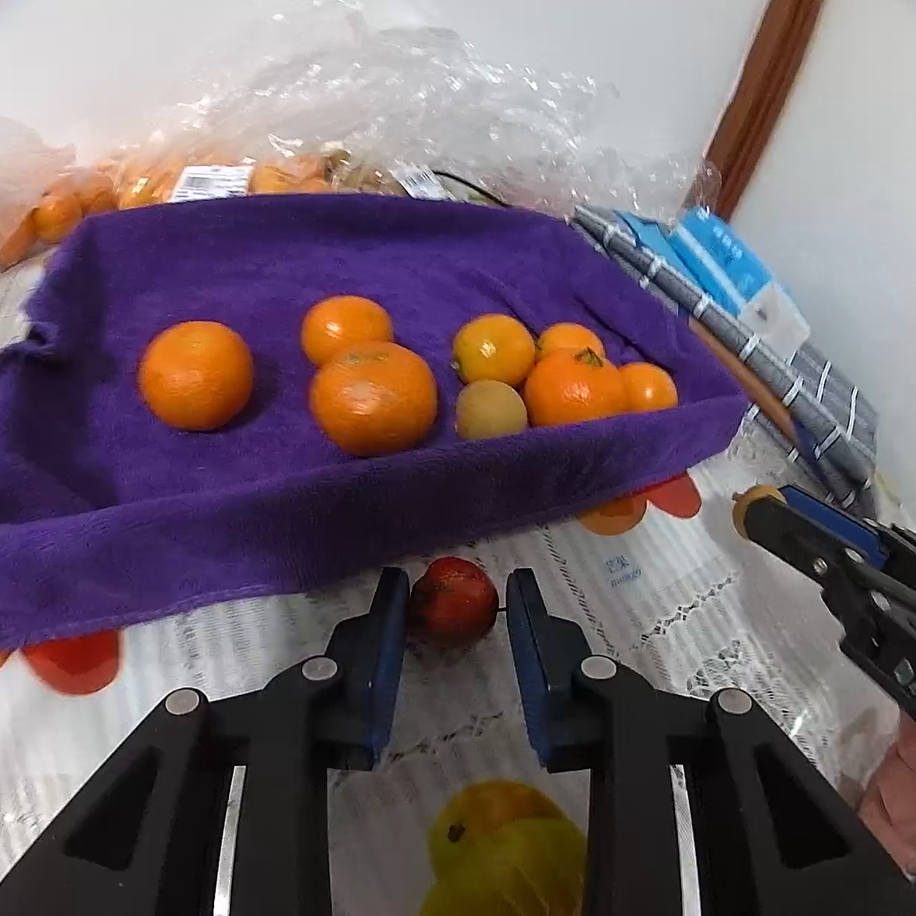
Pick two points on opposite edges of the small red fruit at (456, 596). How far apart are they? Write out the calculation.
Real size ~ 2.5 cm
Edges: (441, 648), (467, 560)
Size in the image = sqrt((467 - 441)**2 + (648 - 560)**2) = 92 px
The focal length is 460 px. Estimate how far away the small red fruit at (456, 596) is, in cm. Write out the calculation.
Distance = focal length * real size / size in the image = 460 * 2.5 / 92 = 12.5 cm
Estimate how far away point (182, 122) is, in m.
0.237
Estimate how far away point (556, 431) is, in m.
0.142
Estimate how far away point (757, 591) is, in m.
0.176
